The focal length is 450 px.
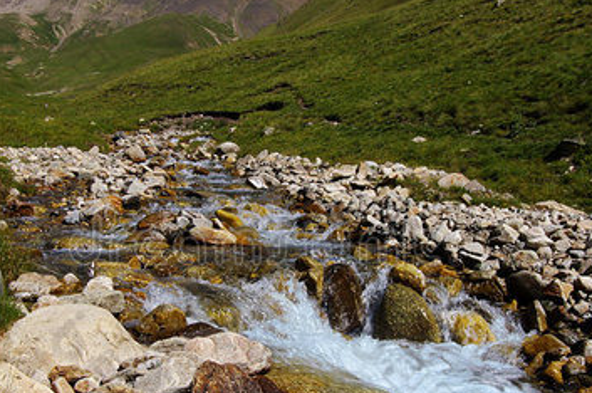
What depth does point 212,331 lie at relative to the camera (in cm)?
804

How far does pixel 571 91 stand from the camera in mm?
22595

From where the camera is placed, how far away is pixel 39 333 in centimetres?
571

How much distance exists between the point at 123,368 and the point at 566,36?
33567mm

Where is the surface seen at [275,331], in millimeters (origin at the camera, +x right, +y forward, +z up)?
(-428, 9067, -2787)

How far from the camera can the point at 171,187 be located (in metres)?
20.4

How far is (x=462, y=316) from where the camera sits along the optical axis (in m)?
9.66

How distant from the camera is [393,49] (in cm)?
4521

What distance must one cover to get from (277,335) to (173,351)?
2.89 m

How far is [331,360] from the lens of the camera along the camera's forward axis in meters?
8.37

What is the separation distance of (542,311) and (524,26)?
3279 cm

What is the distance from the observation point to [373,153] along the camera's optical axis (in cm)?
2308

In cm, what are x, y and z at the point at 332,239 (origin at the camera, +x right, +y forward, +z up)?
(109, 1376, -134)

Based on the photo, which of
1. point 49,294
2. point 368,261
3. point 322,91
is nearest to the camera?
point 49,294

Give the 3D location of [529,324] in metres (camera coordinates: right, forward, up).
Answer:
(4.82, 9.57, -2.70)

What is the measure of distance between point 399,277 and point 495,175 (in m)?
9.34

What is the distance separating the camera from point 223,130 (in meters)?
36.1

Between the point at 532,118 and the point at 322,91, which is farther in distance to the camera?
the point at 322,91

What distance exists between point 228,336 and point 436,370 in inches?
155

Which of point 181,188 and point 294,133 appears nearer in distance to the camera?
point 181,188

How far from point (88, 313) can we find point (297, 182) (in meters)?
14.4

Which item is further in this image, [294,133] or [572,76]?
[294,133]

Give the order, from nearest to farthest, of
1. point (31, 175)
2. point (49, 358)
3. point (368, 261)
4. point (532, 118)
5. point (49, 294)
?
point (49, 358) < point (49, 294) < point (368, 261) < point (31, 175) < point (532, 118)
